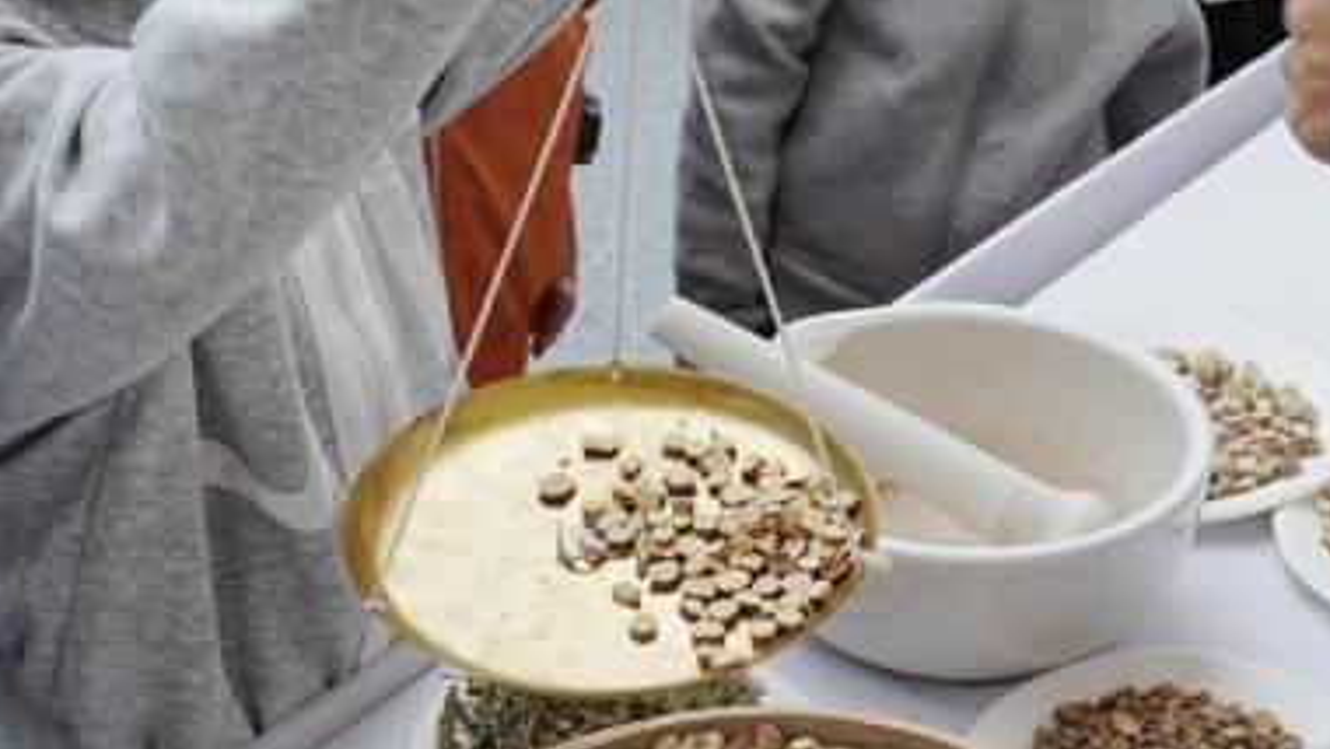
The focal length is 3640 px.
> The white ceramic bowl width?
about 0.6 feet
> The white pestle width?
about 0.1 feet
> Given the scale string at pixel (484, 313) and the white ceramic bowl, return the one farther from the camera.
the white ceramic bowl
